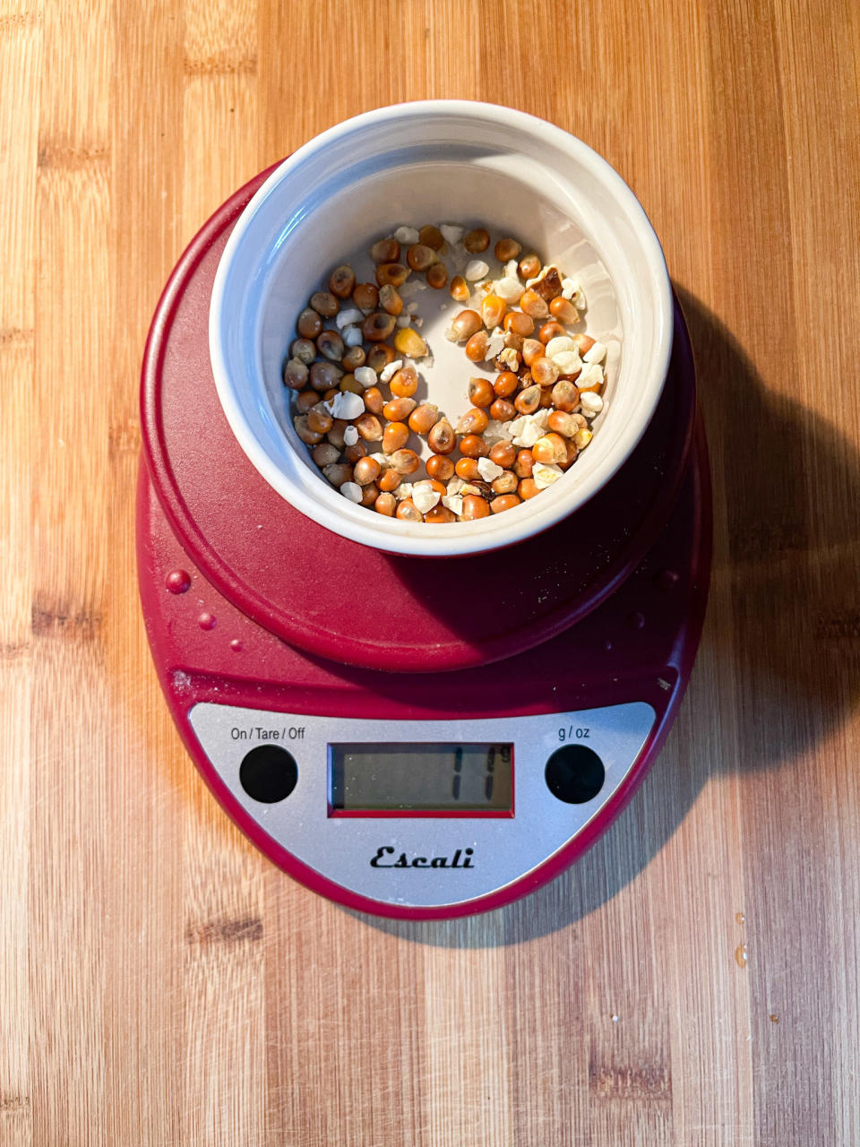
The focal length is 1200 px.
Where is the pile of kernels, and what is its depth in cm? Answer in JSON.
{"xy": [387, 384], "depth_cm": 31.9}
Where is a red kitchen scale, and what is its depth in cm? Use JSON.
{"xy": [408, 648], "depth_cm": 29.3}
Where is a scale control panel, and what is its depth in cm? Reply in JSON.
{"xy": [422, 791], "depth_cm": 31.2}
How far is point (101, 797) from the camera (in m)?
0.335
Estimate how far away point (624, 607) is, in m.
0.309
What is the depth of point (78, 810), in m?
0.335
